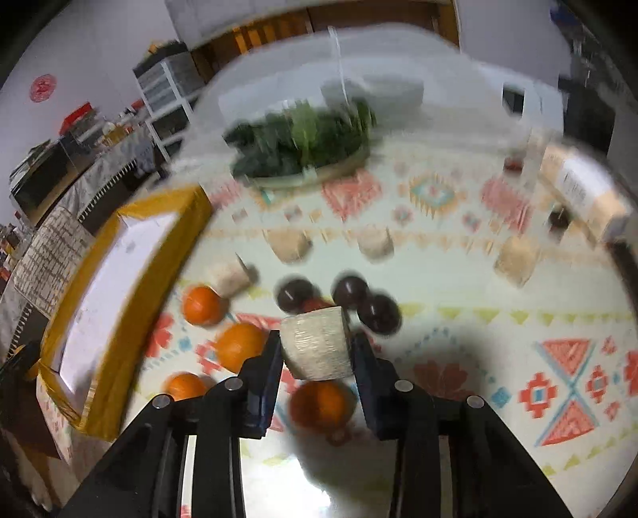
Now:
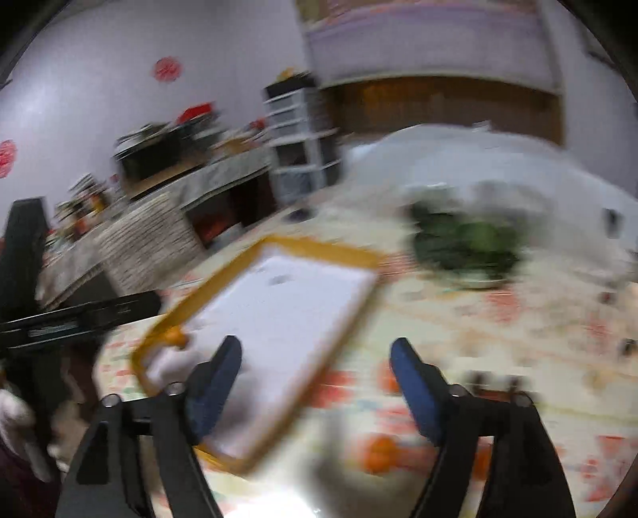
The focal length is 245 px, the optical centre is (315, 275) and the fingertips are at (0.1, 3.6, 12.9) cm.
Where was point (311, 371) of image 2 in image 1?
[117, 325]
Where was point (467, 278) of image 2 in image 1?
[295, 179]
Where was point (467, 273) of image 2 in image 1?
[293, 175]
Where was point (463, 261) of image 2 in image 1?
[282, 164]
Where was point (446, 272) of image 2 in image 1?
[266, 180]
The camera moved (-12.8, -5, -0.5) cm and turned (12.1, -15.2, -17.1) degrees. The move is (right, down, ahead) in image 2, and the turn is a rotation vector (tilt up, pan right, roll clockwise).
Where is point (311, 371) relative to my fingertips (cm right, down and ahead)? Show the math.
In image 1: (117, 325)
Lens distortion: too large to triangulate
Depth ≈ 19.3 cm
Right of the camera ≈ -0.3 cm
Down from the camera ≈ 8.0 cm
From the fingertips = (right, down, depth) - fingertips = (-0.3, 8.0, 19.3) - (0.1, 3.6, 12.9) = (-0.4, 4.4, 6.4) cm
Between the fingers? no
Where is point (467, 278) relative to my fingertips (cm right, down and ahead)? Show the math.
In image 1: (295, 179)
Lens distortion: too large to triangulate
Depth ≈ 28.0 cm
Right of the camera ≈ 20.2 cm
Down from the camera ≈ 0.5 cm
From the fingertips = (right, down, depth) - fingertips = (20.2, 0.5, 28.0) - (0.1, 3.6, 12.9) = (20.1, -3.1, 15.1) cm
Between the fingers? no
